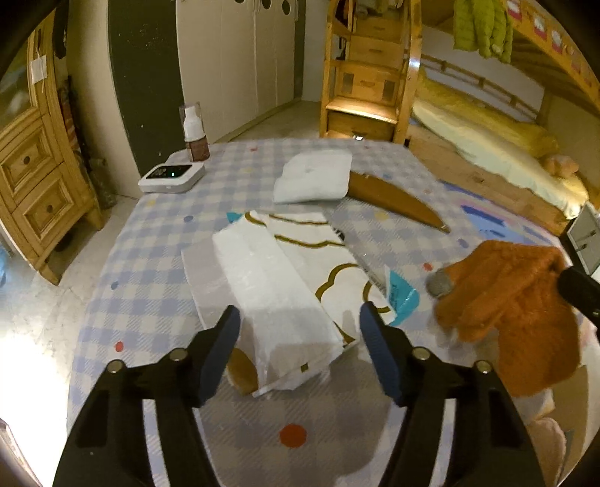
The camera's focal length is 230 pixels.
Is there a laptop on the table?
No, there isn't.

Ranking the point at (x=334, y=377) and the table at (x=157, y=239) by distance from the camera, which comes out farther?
The table at (x=157, y=239)

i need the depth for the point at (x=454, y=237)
8.3 in

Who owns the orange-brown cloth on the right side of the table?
I can't tell who owns it from the photo.

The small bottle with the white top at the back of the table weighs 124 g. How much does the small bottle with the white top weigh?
124 g

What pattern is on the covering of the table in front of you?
A checked pattern with coloured dots

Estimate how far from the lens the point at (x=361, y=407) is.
4.4 in

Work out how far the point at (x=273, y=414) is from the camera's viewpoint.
4.3 in

